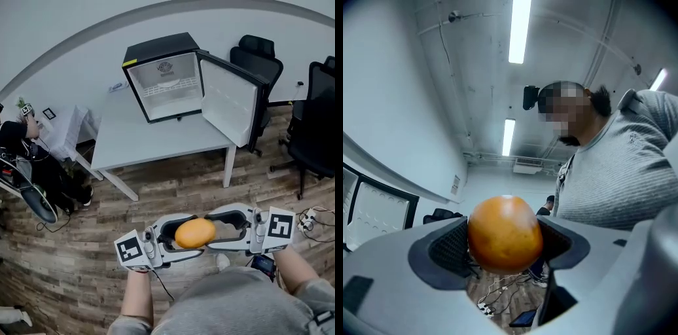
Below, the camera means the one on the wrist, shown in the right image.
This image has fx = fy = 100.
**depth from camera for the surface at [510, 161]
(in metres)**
3.57 m

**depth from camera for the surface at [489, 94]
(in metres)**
1.75 m

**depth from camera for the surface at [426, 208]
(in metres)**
1.53 m

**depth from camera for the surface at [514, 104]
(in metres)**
1.99 m

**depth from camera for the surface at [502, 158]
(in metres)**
3.52 m

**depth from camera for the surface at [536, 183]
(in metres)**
3.86 m

